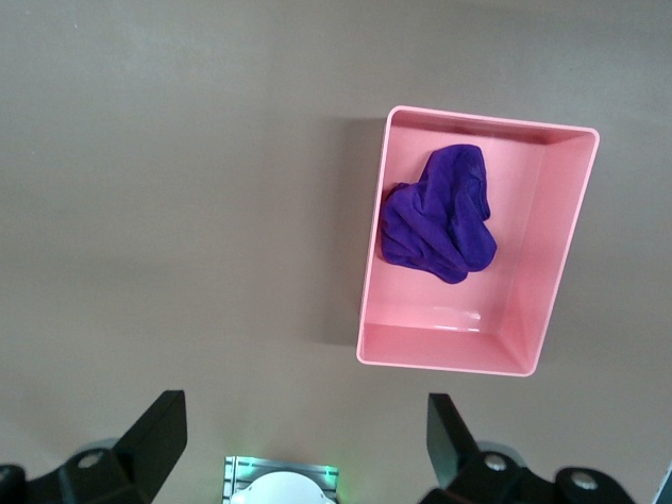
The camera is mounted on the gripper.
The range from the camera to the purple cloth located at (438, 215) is 54.6 cm.
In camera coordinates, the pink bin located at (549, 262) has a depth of 52.6 cm.
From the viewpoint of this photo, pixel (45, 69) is 52.4 cm away.
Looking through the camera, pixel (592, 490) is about 9.1 cm away.
